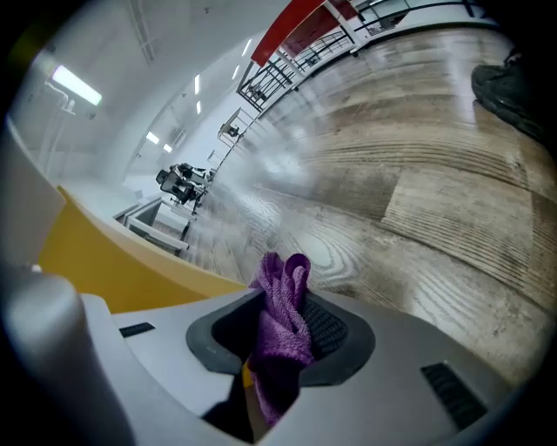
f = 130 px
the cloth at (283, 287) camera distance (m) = 0.096
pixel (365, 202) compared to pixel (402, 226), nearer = pixel (402, 226)
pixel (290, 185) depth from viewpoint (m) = 0.293
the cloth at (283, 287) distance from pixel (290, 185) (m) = 0.240
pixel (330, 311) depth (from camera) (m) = 0.065
